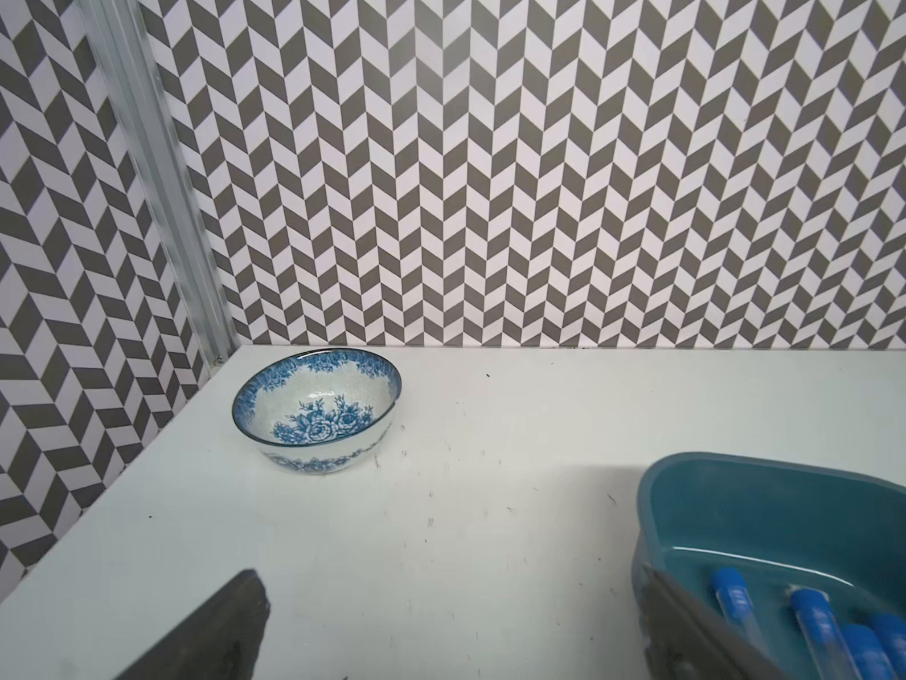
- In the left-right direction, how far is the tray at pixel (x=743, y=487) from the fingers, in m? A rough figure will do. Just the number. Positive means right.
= 0.18
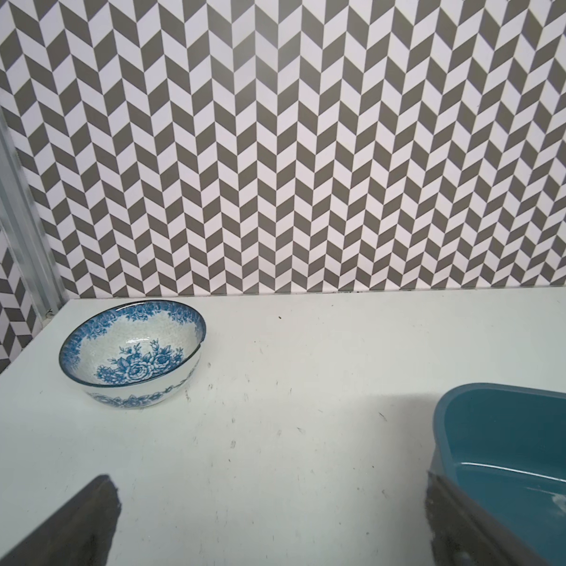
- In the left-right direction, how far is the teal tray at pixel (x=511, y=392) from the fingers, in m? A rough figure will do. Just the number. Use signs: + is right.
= 0.18
